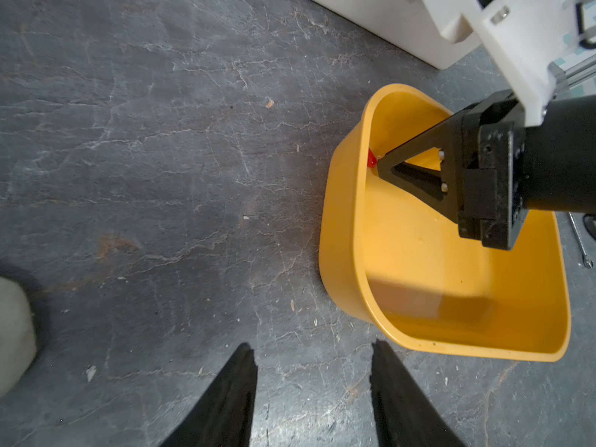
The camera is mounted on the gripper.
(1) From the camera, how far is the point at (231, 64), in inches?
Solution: Approximately 7.5 in
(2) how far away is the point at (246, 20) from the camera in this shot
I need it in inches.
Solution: Approximately 8.0 in
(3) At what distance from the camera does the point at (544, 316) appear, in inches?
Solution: Approximately 8.9 in
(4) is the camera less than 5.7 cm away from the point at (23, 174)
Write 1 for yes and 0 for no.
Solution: 0
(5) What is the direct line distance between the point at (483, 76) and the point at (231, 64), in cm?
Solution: Approximately 39.5 cm
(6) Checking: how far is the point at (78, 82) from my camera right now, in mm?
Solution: Approximately 148 mm
